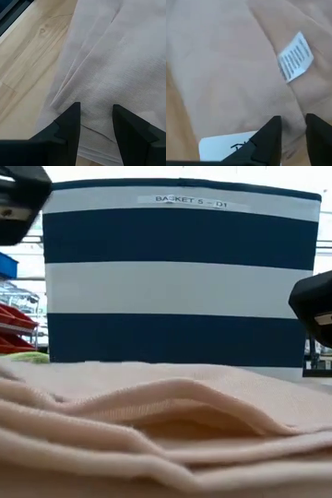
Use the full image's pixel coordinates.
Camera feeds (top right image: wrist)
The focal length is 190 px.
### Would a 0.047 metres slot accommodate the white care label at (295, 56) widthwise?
Yes

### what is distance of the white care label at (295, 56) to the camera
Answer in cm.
12.6 centimetres from the camera.

